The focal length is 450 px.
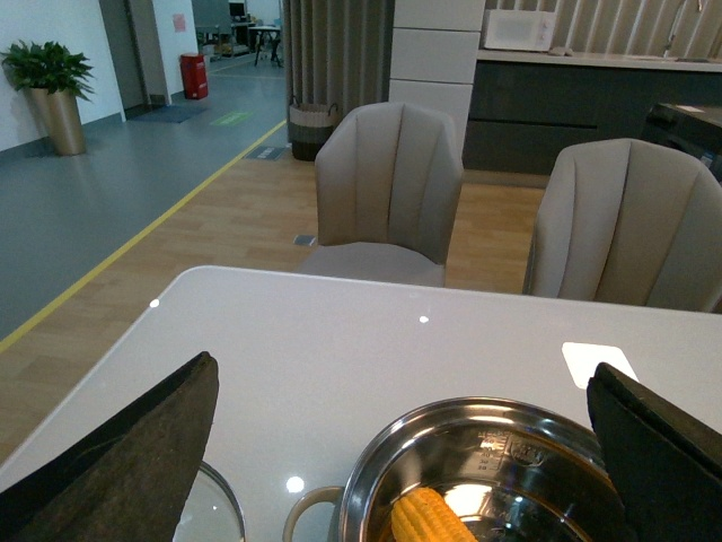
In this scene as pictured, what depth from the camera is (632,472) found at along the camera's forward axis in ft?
0.279

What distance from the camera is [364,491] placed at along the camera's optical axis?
1.047 ft

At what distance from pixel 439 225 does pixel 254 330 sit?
31.83 inches

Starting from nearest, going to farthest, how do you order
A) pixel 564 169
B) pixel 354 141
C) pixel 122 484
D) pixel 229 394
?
pixel 122 484 < pixel 229 394 < pixel 564 169 < pixel 354 141

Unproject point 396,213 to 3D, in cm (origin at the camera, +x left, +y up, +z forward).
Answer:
(-11.6, 20.4, 144.5)

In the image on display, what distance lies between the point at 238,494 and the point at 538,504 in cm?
28.4

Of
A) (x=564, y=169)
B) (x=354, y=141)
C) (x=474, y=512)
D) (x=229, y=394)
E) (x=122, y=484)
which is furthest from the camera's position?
(x=354, y=141)

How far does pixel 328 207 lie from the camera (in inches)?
56.62

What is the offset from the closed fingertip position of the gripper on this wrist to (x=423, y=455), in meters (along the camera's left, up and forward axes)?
(-0.042, -0.121, 0.258)

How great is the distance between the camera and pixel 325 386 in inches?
23.22

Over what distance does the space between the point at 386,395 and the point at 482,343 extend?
185 millimetres

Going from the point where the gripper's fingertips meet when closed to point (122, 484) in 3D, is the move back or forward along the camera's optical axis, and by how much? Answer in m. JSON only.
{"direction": "back", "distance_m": 0.035}

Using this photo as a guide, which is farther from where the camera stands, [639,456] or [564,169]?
[564,169]

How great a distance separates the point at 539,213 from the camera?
107.8cm

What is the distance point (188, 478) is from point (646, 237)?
122.1 centimetres

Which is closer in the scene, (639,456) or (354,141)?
(639,456)

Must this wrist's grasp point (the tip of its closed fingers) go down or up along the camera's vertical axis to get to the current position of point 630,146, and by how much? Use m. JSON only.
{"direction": "up", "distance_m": 0.326}

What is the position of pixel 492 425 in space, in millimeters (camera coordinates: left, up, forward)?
(-108, -121, 368)

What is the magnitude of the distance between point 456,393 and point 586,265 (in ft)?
2.291

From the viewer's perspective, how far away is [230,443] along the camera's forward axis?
50.6 cm

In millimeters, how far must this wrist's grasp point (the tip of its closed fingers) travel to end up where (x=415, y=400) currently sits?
491

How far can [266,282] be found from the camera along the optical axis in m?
0.814

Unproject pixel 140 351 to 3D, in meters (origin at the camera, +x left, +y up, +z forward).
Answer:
(0.314, -0.106, 0.639)

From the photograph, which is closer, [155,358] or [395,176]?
[155,358]

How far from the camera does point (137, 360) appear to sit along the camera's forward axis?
2.041 feet

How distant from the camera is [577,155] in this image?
3.443 ft

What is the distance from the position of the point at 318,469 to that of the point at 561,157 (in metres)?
0.925
